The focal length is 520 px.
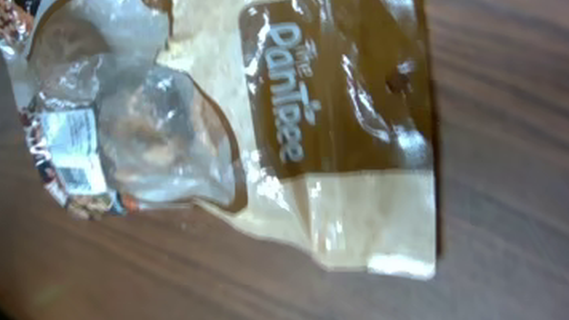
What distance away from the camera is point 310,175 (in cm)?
21.5

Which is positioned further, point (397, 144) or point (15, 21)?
point (15, 21)

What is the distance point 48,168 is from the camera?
0.284 meters

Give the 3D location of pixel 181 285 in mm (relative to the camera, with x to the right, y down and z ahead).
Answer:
(-62, 75, 304)

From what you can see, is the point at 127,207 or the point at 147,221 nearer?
the point at 127,207

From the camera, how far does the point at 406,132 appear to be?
201 mm

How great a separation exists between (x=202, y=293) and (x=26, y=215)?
170 mm

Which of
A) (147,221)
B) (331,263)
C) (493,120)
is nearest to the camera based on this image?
(493,120)

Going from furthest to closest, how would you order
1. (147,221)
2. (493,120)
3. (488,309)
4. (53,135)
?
1. (147,221)
2. (53,135)
3. (488,309)
4. (493,120)

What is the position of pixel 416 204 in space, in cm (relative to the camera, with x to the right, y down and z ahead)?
(5.0, 1.7, 21.0)

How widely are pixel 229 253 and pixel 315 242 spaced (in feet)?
0.209

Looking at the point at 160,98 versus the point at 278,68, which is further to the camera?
the point at 160,98

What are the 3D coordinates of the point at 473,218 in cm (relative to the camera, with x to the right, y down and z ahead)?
(7.0, 2.2, 20.4)

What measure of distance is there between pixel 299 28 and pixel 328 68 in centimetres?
1.8

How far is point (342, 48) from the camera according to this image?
0.196m

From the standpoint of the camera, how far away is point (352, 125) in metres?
0.203

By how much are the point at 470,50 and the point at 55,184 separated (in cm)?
22.8

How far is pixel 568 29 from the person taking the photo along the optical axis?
17.1 centimetres

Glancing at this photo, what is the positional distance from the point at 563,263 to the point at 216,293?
0.558ft

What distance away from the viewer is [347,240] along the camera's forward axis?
225 mm

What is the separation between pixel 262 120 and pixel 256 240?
0.076 m

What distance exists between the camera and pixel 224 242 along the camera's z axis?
274mm

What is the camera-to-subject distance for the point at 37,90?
261 millimetres
